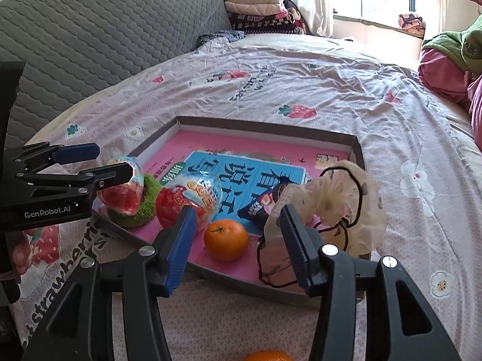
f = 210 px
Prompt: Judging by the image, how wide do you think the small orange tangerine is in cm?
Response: The small orange tangerine is roughly 3.9cm across.

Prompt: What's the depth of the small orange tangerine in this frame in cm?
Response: The distance between the lens and the small orange tangerine is 16.2cm.

